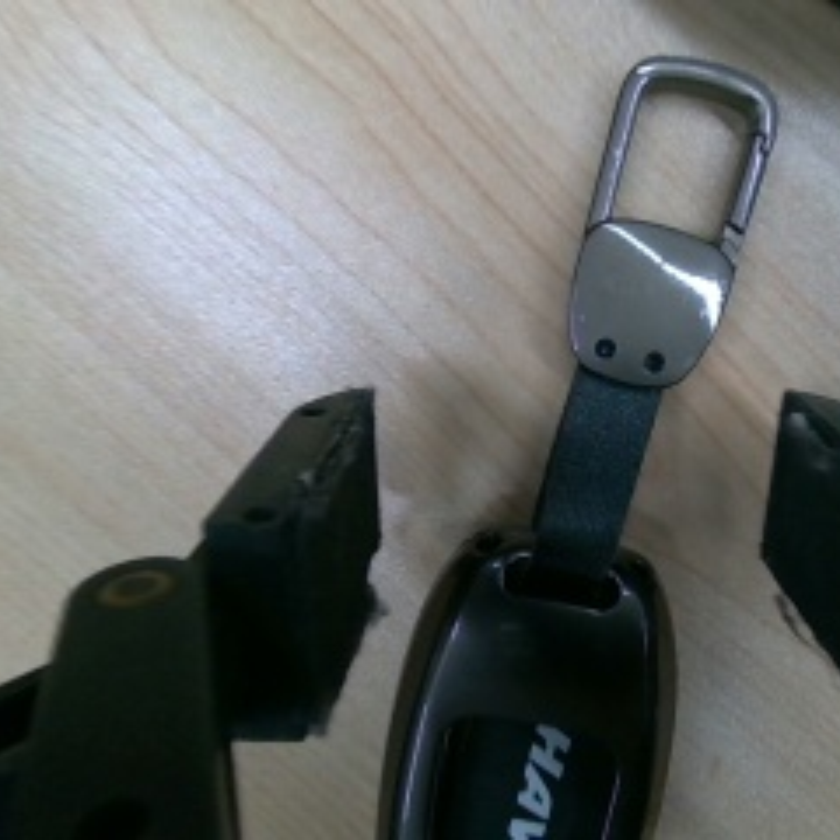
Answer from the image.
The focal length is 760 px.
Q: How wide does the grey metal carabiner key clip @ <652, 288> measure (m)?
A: 0.021 m
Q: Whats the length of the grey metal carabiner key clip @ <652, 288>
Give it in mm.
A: 44 mm
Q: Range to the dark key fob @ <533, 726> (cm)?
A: 10.2 cm
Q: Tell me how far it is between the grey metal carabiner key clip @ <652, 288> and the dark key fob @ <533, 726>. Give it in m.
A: 0.061 m
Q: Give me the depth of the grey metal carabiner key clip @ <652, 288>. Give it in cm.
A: 10.0 cm
